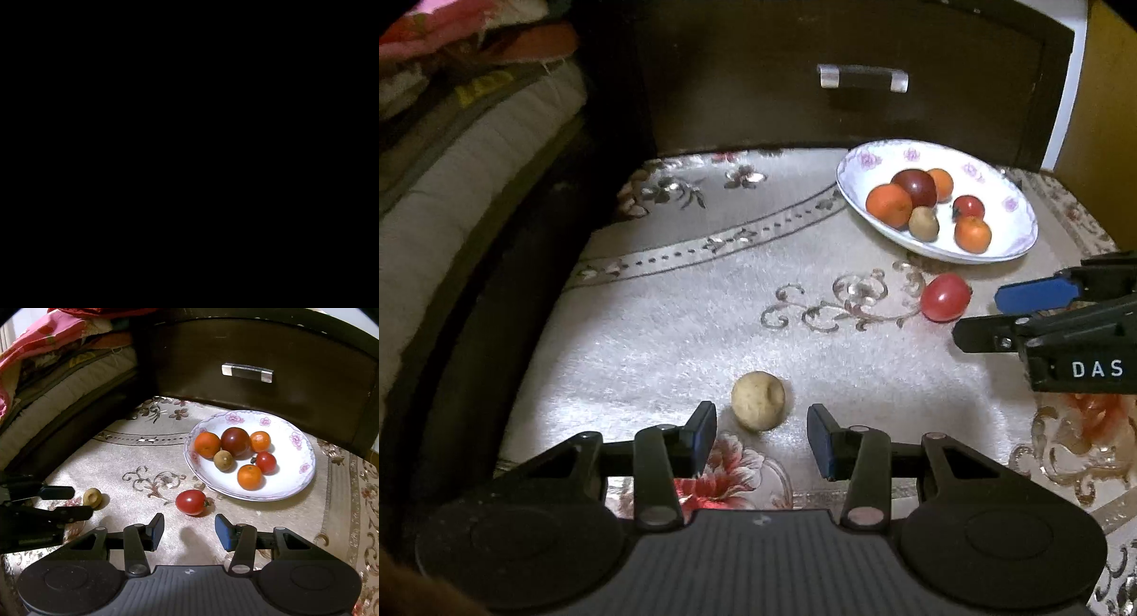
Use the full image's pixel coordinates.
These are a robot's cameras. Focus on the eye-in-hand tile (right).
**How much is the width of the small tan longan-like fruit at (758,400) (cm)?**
2.6 centimetres.

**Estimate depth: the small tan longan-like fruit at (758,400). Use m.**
0.158 metres.

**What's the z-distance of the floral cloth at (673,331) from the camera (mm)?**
213 millimetres.

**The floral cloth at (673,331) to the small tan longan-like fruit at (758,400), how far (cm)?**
8.2 centimetres.

